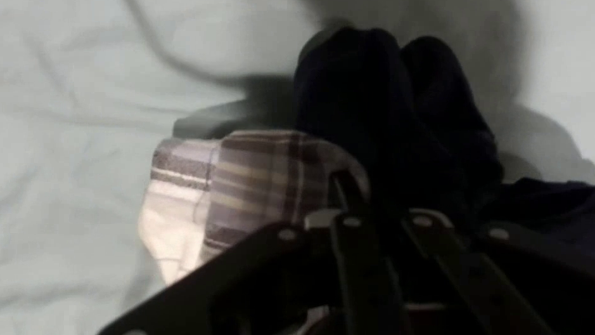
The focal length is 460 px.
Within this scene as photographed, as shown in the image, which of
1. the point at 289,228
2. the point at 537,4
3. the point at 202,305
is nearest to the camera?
the point at 202,305

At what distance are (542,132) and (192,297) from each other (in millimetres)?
240

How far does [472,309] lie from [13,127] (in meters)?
0.27

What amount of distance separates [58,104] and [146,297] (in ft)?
0.41

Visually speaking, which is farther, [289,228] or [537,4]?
[537,4]

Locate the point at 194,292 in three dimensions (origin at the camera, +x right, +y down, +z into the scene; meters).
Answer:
(-0.022, 0.026, 0.098)

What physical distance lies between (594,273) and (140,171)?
0.755 feet

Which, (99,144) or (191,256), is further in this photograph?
(99,144)

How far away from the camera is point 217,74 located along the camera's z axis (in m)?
0.27

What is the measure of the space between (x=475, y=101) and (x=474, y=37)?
35mm

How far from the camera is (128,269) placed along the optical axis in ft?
0.92

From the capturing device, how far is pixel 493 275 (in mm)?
99

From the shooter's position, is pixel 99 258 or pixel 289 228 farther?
pixel 99 258

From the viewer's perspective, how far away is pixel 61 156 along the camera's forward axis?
27.0 cm

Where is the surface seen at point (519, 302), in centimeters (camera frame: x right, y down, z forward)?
(4.2, 2.6, 9.1)

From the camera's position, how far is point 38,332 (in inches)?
11.25

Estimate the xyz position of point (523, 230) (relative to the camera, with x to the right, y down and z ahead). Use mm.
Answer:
(59, 16, 124)

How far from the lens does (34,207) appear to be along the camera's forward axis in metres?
0.28

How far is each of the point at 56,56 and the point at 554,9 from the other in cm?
28.1

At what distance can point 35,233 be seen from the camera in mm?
277

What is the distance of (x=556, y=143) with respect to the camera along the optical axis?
10.62 inches

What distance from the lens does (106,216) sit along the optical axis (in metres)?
0.28

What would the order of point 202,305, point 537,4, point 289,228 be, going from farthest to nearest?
point 537,4 → point 289,228 → point 202,305
